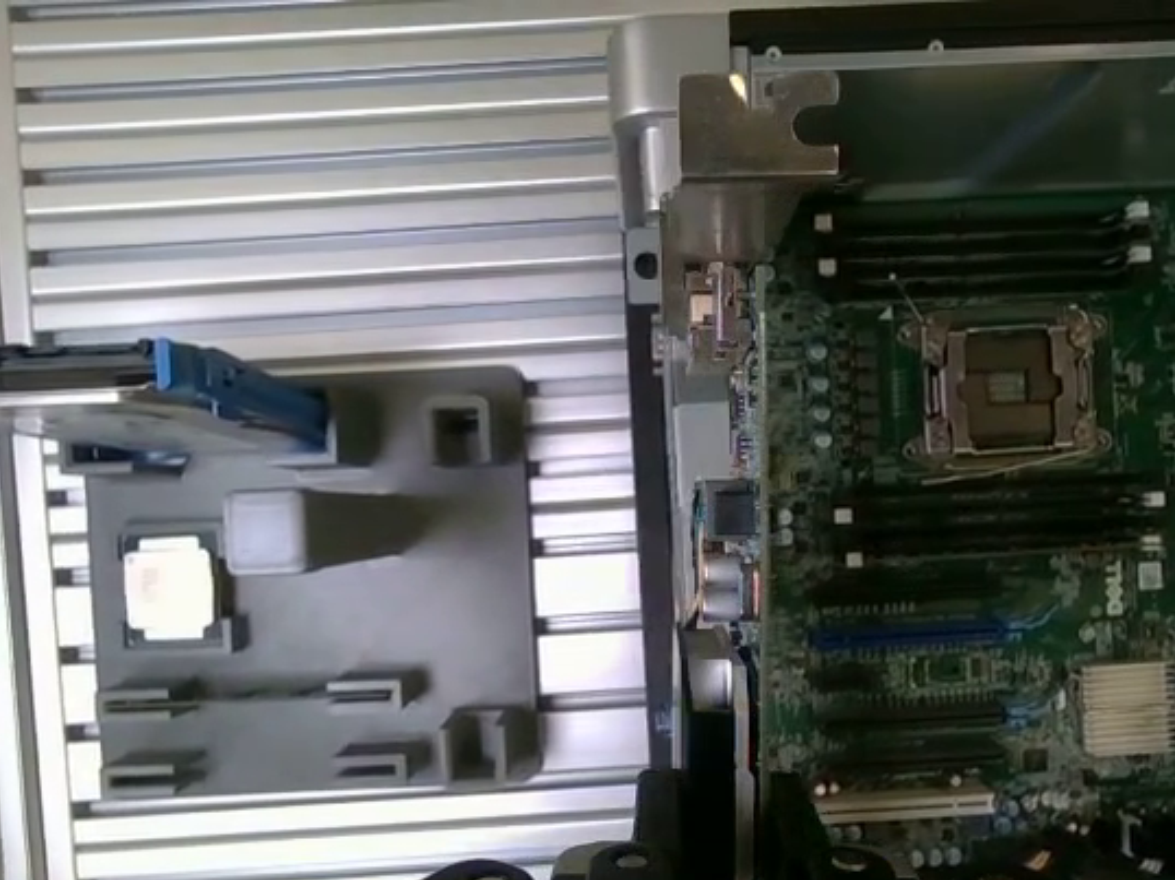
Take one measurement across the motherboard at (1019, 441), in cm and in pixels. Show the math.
True size ≈ 30.4 cm
Edge pixels: (1013, 199), (1029, 830)
Size in pixels = √((1029 − 1013)² + (830 − 199)²) = 631 px
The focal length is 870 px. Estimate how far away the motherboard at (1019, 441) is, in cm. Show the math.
Depth = focal length × true size ÷ size in pixels = 870 × 30.4 ÷ 631 = 41.9 cm
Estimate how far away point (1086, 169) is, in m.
0.386
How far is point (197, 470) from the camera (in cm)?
42.3
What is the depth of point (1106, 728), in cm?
41.3
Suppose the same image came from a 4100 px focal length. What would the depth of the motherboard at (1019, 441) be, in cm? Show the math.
Depth = focal length × true size ÷ size in pixels = 4100 × 30.4 ÷ 631 = 197.5 cm
